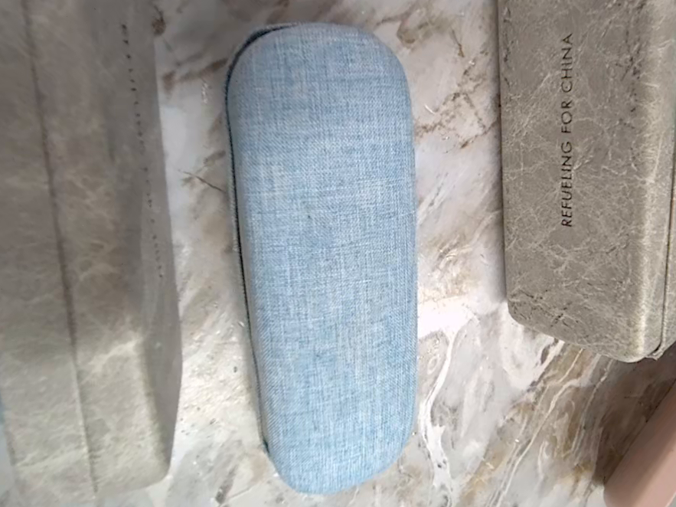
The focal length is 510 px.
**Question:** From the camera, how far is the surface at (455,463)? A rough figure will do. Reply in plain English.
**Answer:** The estimated depth of the surface at (455,463) from the camera is 10 inches.

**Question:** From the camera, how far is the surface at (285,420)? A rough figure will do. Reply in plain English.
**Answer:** The estimated depth of the surface at (285,420) from the camera is 7 inches.

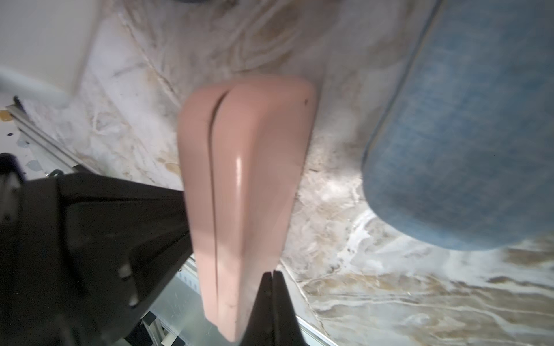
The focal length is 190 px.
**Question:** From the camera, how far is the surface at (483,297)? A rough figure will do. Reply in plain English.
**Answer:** The estimated depth of the surface at (483,297) from the camera is 4 inches.

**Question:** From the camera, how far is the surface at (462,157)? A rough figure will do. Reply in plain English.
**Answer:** The estimated depth of the surface at (462,157) from the camera is 2 inches.

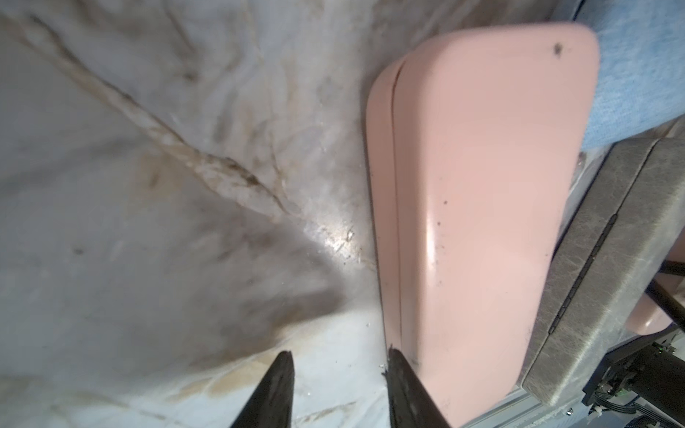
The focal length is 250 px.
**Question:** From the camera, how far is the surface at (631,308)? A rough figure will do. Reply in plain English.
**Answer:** The estimated depth of the surface at (631,308) from the camera is 6 inches.

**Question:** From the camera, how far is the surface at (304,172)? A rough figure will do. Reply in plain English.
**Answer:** The estimated depth of the surface at (304,172) from the camera is 3 inches.

